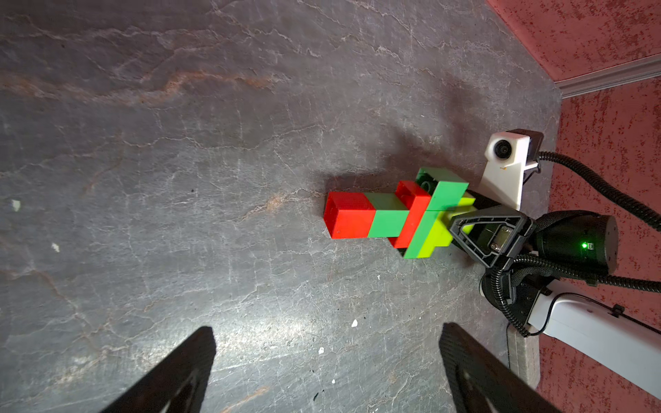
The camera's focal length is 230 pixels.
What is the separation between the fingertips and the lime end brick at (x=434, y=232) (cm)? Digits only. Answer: 19.9
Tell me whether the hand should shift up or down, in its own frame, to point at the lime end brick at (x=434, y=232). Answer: down
